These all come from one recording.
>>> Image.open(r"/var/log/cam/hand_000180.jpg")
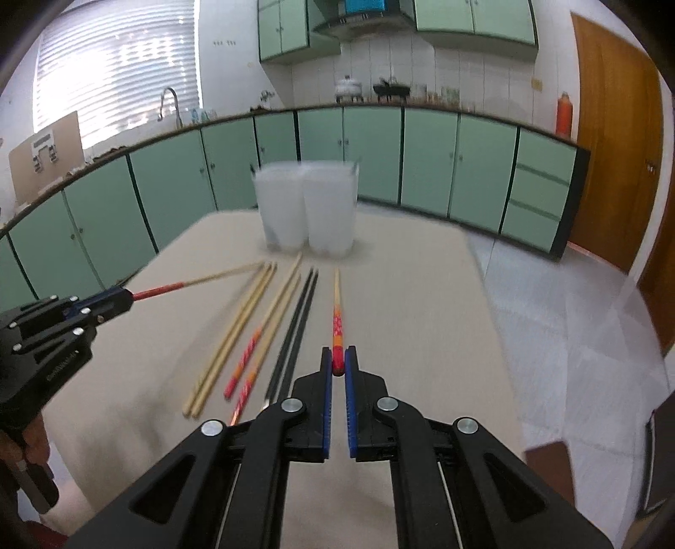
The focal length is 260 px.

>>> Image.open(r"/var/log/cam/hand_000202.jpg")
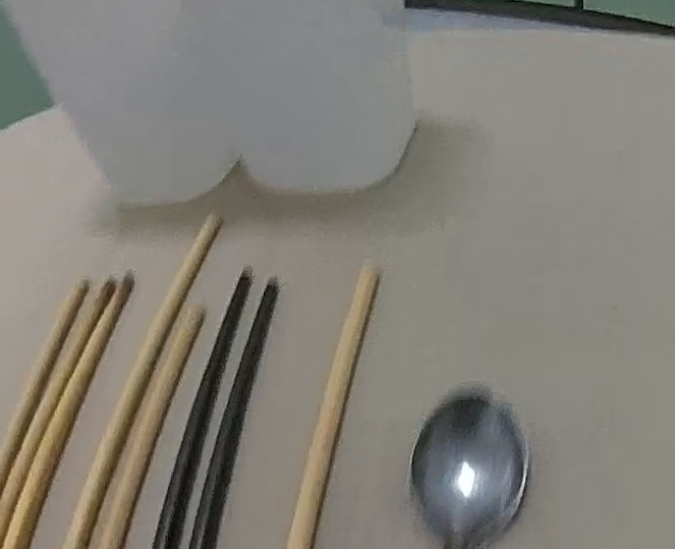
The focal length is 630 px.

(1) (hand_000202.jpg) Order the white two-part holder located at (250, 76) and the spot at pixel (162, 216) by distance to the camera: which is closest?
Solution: The white two-part holder located at (250, 76).
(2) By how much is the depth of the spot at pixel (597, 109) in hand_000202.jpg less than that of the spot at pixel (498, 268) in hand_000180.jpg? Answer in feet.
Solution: 3.1 ft.
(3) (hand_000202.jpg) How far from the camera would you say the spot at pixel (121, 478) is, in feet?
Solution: About 0.6 ft.
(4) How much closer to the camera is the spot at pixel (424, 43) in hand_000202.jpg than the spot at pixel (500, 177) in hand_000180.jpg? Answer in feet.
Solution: 2.9 ft.
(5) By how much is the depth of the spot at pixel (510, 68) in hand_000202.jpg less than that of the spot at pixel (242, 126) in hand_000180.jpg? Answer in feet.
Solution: 3.8 ft.
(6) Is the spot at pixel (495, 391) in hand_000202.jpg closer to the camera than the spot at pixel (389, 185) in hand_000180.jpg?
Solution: Yes.
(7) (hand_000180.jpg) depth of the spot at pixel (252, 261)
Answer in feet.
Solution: About 1.2 ft.
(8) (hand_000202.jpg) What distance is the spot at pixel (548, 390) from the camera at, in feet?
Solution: About 0.5 ft.
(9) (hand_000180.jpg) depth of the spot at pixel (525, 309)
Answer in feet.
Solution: About 3.2 ft.
